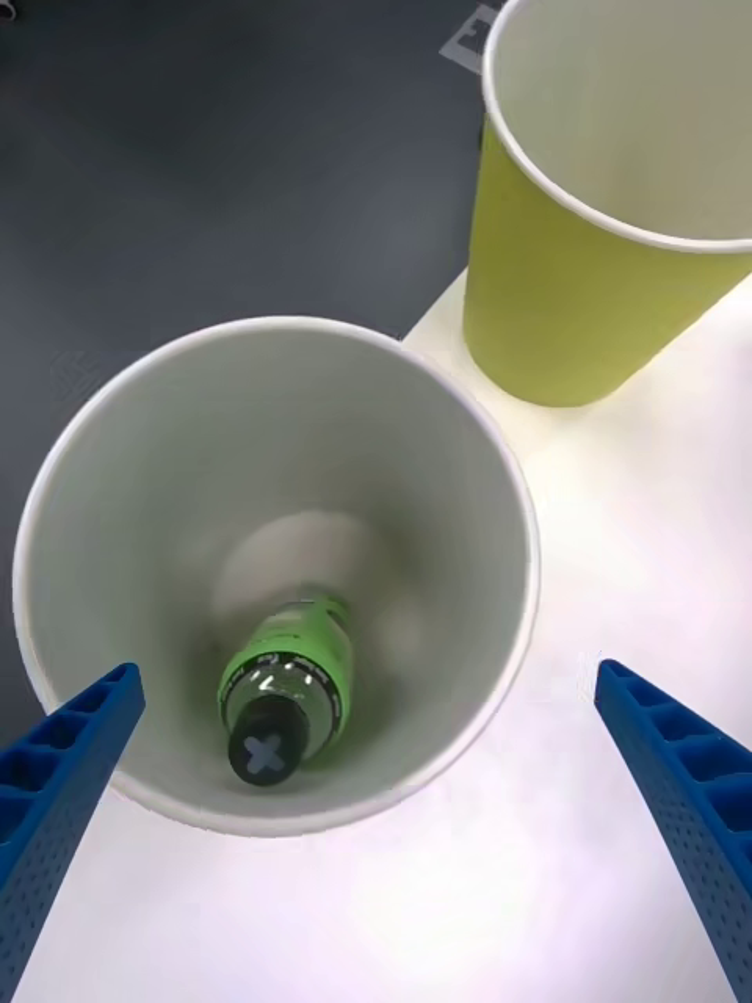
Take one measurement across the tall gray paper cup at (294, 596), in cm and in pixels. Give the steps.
True size ≈ 20.5 cm
Endpoints: (104, 388), (448, 764)
Apparent size = √((448 − 104)² + (764 − 388)²) = 510 px
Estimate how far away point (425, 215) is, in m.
1.506
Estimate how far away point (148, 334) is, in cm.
139.2
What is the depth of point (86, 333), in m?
1.389
